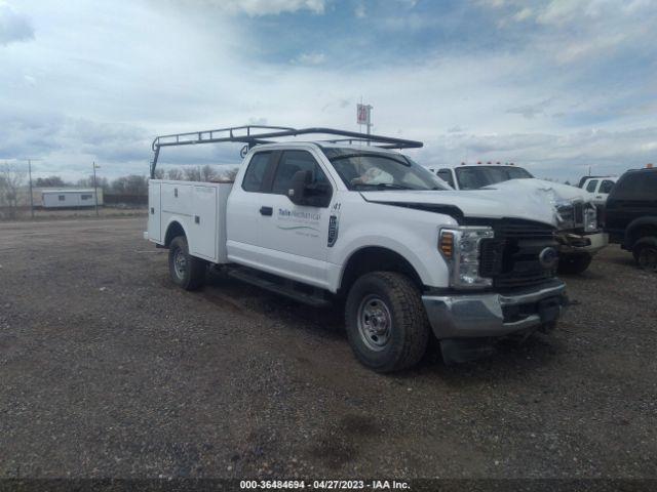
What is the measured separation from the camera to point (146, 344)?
196 inches

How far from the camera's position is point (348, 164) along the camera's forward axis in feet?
16.8

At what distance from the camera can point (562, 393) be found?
4016mm

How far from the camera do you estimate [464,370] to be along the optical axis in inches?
174

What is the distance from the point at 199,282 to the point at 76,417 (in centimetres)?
389

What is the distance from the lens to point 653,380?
14.0ft

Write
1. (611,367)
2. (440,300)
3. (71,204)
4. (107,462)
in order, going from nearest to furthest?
1. (107,462)
2. (440,300)
3. (611,367)
4. (71,204)

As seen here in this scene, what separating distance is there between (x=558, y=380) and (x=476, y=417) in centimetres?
111

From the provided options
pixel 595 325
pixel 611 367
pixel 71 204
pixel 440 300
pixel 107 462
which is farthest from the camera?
pixel 71 204

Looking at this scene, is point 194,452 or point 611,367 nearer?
point 194,452

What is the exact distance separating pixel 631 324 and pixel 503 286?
2.90m

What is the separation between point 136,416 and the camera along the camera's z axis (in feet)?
11.5

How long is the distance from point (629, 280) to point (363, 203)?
20.7 feet

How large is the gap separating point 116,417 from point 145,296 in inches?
144

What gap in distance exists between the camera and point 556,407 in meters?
3.77

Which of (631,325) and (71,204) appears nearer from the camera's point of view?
(631,325)

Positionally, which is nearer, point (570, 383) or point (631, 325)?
point (570, 383)

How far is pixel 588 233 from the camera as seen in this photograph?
8070mm

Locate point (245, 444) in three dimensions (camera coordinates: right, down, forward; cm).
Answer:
(-53, 127, 317)

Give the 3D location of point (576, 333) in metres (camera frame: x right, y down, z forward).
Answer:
(2.73, 0.97, 5.46)

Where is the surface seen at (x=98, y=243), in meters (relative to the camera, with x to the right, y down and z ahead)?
(-6.24, -0.07, 13.41)

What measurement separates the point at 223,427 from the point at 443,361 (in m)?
1.97

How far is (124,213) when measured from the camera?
3603 centimetres
